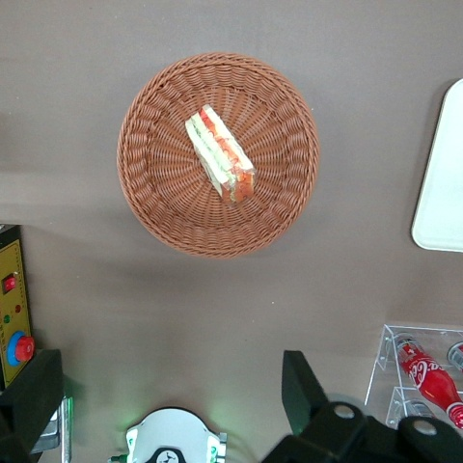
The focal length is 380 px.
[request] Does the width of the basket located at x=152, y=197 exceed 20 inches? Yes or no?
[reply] No
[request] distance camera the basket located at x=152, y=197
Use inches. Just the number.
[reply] 23.4
